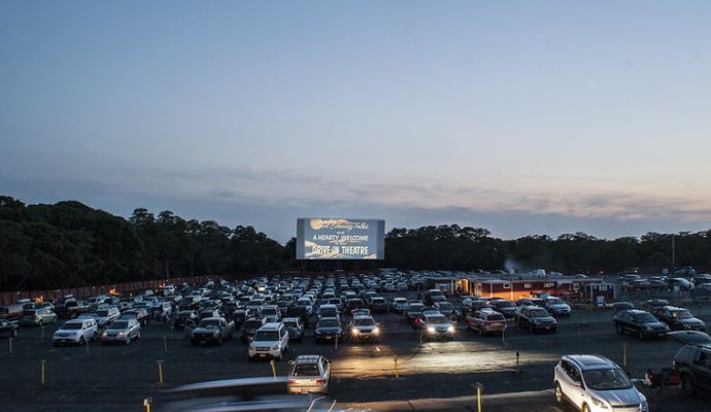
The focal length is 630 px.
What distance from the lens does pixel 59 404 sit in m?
19.9

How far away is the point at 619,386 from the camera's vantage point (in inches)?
624

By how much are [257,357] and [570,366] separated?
1553cm

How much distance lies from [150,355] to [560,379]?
21.3 m

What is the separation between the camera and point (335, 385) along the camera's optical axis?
22219 mm

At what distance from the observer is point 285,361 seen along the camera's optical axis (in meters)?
28.9

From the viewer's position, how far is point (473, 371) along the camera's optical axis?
82.4 ft

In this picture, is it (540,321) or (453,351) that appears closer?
(453,351)

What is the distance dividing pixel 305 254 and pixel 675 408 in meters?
49.2

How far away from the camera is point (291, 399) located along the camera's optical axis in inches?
443

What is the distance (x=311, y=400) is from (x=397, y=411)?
6425mm

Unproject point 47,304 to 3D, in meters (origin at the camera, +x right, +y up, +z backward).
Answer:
(-26.14, -8.36, -53.38)

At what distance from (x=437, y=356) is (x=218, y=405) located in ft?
65.6

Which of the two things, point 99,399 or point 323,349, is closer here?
point 99,399

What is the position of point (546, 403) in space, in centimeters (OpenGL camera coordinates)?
(552, -570, -1812)

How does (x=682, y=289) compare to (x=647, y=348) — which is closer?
(x=647, y=348)

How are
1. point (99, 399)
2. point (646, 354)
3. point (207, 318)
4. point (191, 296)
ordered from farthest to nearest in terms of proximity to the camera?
point (191, 296) → point (207, 318) → point (646, 354) → point (99, 399)

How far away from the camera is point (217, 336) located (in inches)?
1369

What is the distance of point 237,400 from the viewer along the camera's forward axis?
11117 mm

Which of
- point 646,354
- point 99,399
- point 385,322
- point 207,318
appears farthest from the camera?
point 385,322

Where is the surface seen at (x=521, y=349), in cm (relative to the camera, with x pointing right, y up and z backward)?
(833, -719, -3142)

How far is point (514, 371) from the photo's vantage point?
24.7 m

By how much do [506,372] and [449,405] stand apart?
7.19m
